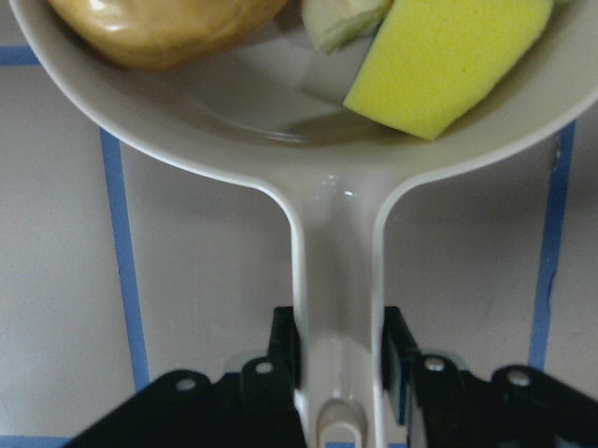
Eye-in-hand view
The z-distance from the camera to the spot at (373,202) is 14.3 centimetres.
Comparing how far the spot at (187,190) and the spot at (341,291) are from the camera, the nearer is the spot at (341,291).
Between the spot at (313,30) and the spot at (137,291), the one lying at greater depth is the spot at (137,291).
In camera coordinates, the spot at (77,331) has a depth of 26.1 centimetres.
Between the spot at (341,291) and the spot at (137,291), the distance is 15.1 centimetres.
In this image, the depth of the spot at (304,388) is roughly 14.6 centimetres.
